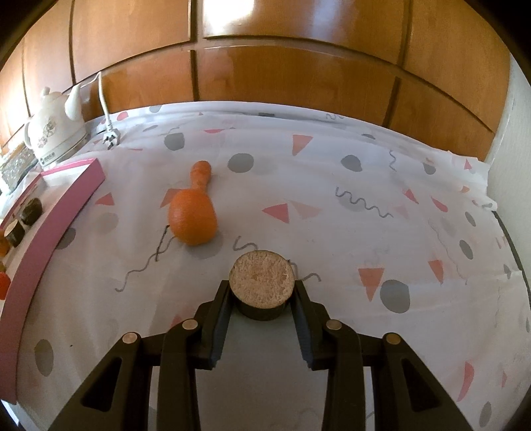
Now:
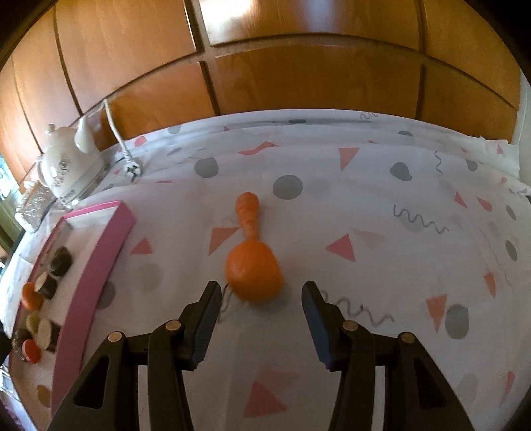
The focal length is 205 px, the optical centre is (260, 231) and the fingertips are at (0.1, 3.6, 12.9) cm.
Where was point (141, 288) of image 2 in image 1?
[97, 232]
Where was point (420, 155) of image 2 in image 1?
[374, 151]
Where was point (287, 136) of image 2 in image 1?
[252, 124]
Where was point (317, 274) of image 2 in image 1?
[249, 229]
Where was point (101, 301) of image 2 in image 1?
[61, 243]
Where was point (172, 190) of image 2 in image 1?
[141, 157]
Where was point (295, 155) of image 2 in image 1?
[252, 137]
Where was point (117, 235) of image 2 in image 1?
[85, 188]
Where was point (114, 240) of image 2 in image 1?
[82, 192]
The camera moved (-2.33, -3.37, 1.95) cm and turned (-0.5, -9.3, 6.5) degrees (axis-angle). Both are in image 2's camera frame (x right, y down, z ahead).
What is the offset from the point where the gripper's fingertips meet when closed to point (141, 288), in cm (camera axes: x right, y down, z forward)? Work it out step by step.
Match in image 1: (97, 232)
Lens distortion: too large to triangulate
Depth by eye ≈ 14.9 cm
Right of the camera ≈ -10.2 cm
Down from the camera ≈ 4.9 cm
Offset = (right, down, depth) - fingertips = (-10.2, 4.9, 14.9) - (0.1, 3.6, 12.9) = (-10.3, 1.3, 2.0) cm
Between the fingers? no
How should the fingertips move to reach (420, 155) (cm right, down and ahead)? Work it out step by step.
Match in image 1: (374, 151)
Lens distortion: too large to triangulate
Depth by eye ≈ 18.1 cm
Right of the camera ≈ 19.7 cm
Down from the camera ≈ -9.3 cm
Offset = (right, down, depth) - fingertips = (19.7, -9.3, 18.1) - (0.1, 3.6, 12.9) = (19.6, -12.9, 5.2) cm
Between the fingers? no
